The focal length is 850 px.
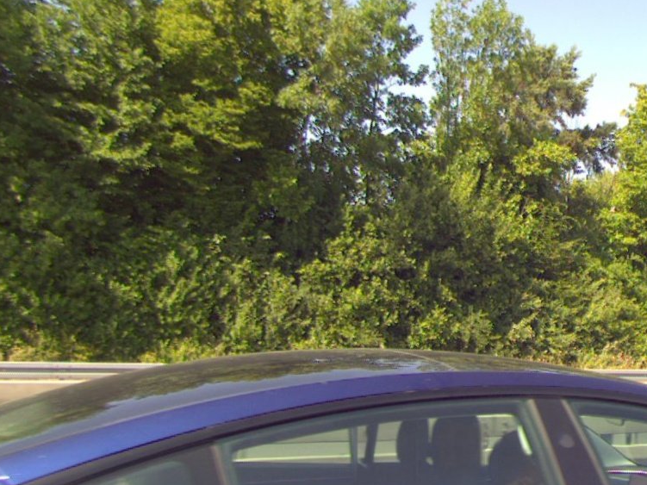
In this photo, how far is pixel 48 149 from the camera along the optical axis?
83.1ft

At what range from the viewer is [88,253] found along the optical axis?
2366 cm

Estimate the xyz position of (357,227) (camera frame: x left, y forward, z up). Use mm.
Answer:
(-1082, 26053, 427)

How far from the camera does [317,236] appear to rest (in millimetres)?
25879

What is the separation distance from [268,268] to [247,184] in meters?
6.63

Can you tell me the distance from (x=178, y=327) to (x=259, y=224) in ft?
12.7

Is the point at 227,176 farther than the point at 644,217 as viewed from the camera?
No

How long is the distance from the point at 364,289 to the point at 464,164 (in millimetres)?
6328

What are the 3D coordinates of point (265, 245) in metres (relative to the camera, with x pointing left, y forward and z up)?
(1.61, 26.41, -0.11)

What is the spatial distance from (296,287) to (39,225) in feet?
21.7

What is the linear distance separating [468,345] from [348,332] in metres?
3.92

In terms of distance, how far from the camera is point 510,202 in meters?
29.4

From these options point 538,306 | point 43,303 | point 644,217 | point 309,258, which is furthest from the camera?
point 644,217

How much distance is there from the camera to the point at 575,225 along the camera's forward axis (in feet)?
110

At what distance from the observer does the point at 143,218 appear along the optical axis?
24331mm

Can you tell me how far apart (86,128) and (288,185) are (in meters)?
5.24

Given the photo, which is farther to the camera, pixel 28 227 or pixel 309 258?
pixel 309 258

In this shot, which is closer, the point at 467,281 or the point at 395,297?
the point at 395,297

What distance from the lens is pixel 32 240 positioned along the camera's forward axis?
2299 cm

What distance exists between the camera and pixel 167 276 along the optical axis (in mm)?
24171

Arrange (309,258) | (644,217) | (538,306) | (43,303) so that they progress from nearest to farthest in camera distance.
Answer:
1. (43,303)
2. (309,258)
3. (538,306)
4. (644,217)

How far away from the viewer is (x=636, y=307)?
29.5 meters

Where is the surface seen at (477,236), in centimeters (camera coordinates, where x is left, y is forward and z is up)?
(-489, 2690, 24)
